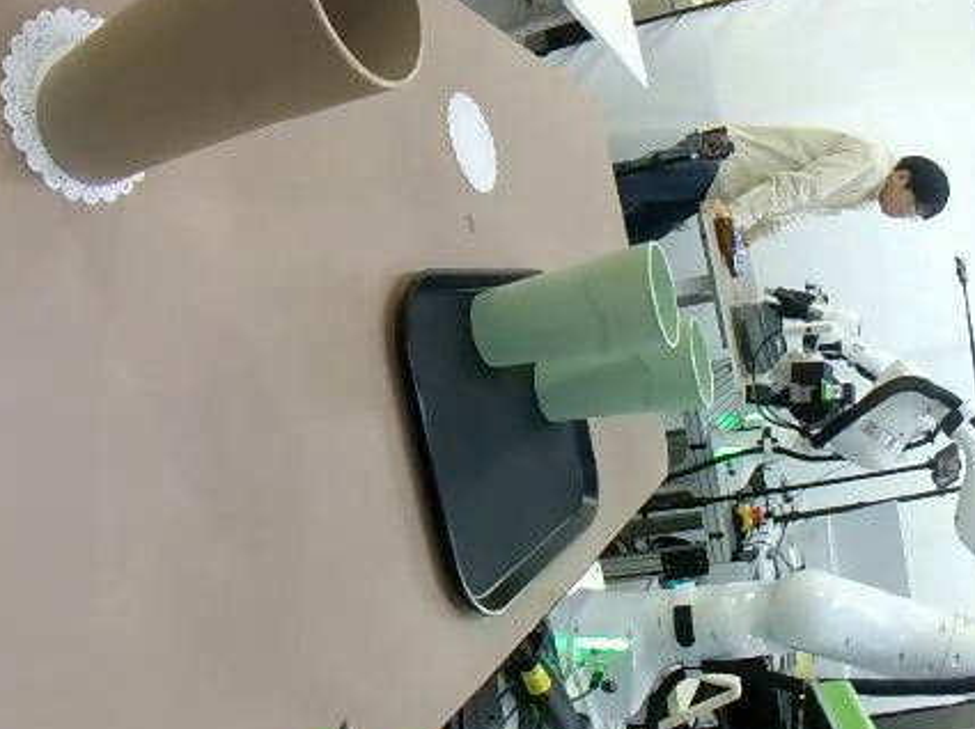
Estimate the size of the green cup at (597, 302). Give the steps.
Actual size ~ 16.5 cm
Edge pixels: (472, 317), (675, 293)
Size in pixels = sqrt((675 - 472)**2 + (317 - 293)**2) = 204 px
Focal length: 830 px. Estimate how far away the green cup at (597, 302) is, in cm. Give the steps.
Depth = focal length * actual size / size in pixels = 830 * 16.5 / 204 = 67.1 cm
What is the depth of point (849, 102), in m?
3.354
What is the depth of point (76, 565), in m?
0.280
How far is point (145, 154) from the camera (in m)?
0.291
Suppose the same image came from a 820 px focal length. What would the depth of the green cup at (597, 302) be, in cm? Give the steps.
Depth = focal length * actual size / size in pixels = 820 * 16.5 / 204 = 66.3 cm
